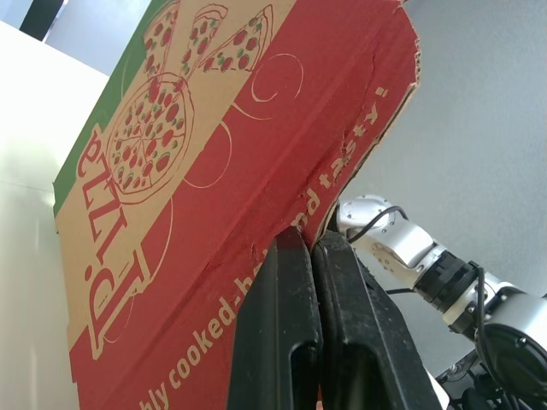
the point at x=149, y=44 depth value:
217 millimeters
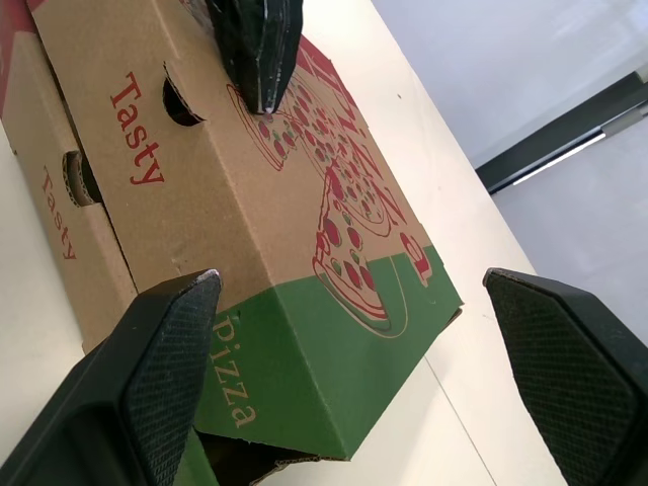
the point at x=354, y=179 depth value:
205 millimeters
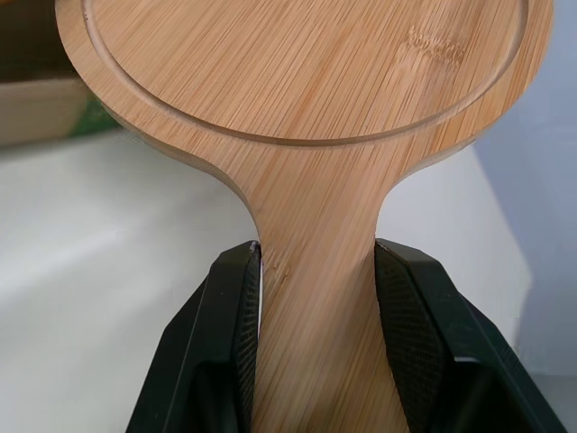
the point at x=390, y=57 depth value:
122 millimeters
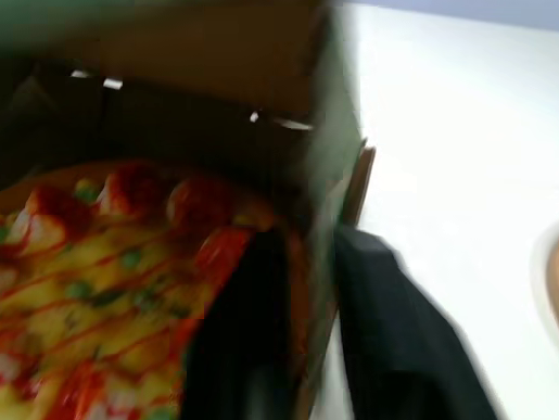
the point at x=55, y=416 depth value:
131 millimeters
